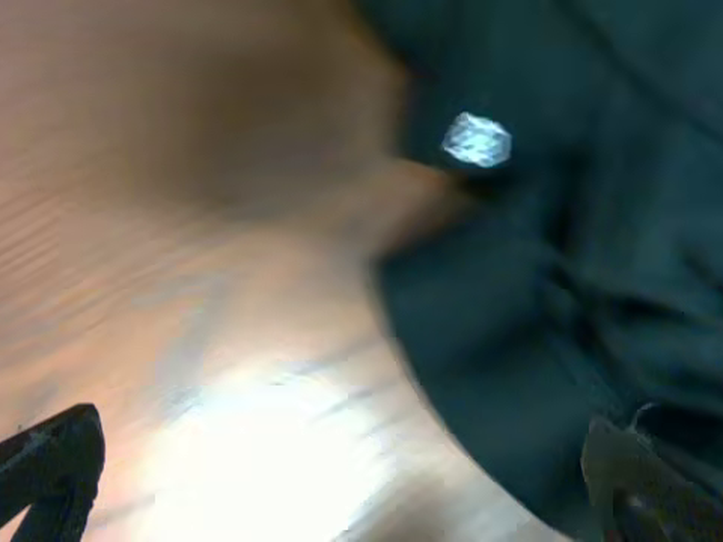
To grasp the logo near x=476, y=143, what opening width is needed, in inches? Approximately 0.7 in.
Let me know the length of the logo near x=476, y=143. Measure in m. Approximately 0.027 m.
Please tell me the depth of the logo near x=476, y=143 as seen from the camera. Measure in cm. Approximately 19.9 cm.
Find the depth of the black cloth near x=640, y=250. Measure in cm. Approximately 18.9 cm.
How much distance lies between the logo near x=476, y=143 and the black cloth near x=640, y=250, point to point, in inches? Approximately 3.0 in.
